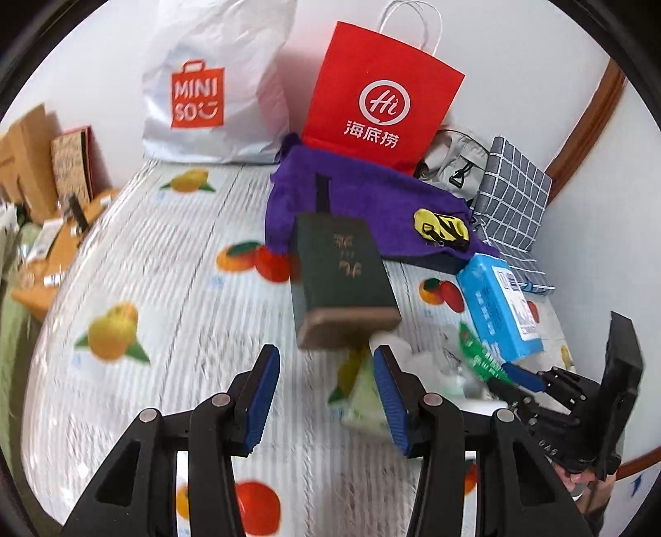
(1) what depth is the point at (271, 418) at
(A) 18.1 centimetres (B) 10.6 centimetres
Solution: A
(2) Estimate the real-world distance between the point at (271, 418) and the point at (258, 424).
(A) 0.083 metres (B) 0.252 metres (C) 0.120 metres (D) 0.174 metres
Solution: C
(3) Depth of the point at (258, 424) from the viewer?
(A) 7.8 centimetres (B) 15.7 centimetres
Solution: A
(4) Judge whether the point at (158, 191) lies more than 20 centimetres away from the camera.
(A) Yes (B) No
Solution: A
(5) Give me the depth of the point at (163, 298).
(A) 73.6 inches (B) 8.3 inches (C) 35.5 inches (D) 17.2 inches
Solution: B
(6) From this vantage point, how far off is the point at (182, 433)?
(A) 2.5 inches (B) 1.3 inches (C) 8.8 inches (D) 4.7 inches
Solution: A
